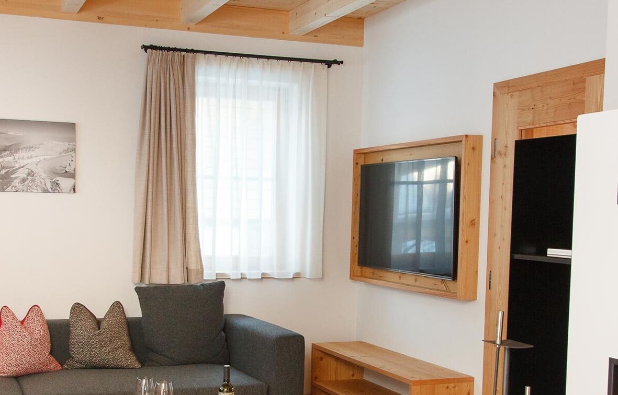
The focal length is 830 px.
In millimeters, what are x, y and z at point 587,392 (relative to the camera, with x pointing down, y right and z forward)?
(610, 868, 2574)

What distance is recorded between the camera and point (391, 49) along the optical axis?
577 centimetres

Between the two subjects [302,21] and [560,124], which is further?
[302,21]

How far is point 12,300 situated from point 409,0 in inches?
127

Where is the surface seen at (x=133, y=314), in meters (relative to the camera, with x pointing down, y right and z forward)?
(0.78, -1.17, 5.42)

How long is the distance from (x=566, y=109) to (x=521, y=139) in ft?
1.53

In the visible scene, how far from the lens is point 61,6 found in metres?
5.28

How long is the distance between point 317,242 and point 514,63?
82.0 inches

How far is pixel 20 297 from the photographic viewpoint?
5.18 meters

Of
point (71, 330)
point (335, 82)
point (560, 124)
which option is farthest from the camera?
point (335, 82)

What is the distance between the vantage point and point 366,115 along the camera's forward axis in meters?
6.11

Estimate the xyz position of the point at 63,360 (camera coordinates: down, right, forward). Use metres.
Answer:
(1.00, -1.51, 4.94)

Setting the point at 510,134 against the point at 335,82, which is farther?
the point at 335,82

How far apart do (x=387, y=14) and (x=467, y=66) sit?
1170mm

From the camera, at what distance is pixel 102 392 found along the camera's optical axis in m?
4.38

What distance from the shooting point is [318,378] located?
5.81 meters

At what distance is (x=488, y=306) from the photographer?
178 inches

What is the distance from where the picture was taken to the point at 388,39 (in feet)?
19.1

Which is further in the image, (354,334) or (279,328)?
(354,334)

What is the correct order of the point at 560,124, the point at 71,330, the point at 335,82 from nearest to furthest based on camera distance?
the point at 560,124 < the point at 71,330 < the point at 335,82

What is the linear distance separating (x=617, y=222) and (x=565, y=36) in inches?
72.1

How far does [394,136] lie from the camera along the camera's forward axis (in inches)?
223

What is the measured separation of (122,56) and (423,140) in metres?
2.05
